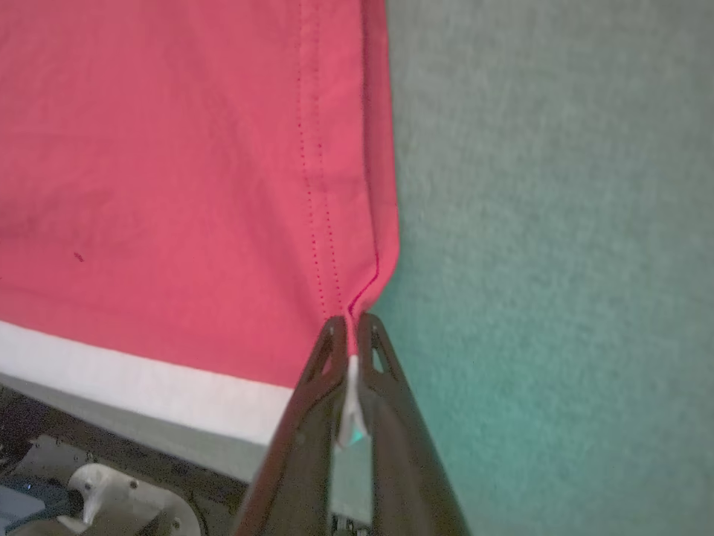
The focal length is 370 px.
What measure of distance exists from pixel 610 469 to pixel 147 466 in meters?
0.187

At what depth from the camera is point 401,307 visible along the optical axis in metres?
0.122

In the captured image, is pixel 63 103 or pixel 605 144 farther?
pixel 63 103

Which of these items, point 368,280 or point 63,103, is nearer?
point 368,280

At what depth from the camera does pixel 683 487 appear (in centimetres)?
11.0

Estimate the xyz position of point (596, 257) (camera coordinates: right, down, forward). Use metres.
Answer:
(0.071, -0.003, 0.110)

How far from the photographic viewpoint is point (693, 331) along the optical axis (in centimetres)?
10.7

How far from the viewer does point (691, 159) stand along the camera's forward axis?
104mm

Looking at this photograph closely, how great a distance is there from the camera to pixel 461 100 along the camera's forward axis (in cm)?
11.3

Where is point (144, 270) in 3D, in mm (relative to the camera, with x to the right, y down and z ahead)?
(-75, 1, 128)

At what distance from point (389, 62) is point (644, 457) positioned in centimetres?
14.7

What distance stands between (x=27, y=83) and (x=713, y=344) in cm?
24.3

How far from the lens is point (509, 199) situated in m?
0.113

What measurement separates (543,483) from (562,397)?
0.032m

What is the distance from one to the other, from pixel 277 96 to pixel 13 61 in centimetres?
10.5

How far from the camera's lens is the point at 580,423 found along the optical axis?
0.115m

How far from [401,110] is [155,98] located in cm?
8.0

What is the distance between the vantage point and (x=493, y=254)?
11.5cm

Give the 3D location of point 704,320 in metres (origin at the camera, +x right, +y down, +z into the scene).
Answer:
(0.102, 0.015, 0.106)

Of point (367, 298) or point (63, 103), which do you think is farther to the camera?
point (63, 103)

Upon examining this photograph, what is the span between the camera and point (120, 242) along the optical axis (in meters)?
0.128
